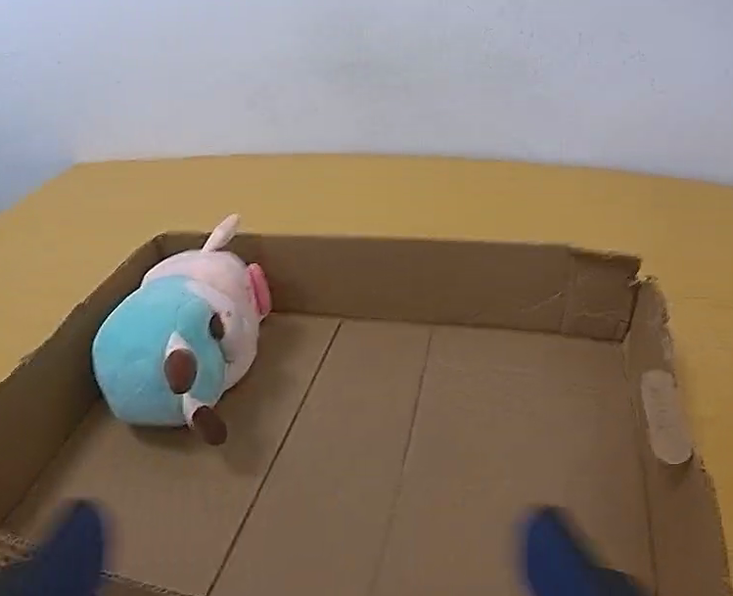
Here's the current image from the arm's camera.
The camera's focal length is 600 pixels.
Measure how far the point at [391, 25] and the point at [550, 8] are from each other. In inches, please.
Roughly 9.7 inches in a straight line.
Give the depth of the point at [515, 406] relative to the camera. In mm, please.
Roughly 423 millimetres.
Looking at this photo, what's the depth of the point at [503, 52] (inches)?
The camera is 33.5 inches from the point at [503, 52].
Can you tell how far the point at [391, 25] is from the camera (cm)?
The depth is 86.9 centimetres.
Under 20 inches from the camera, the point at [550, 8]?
No.
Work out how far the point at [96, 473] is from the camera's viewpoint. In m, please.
0.372 metres from the camera.
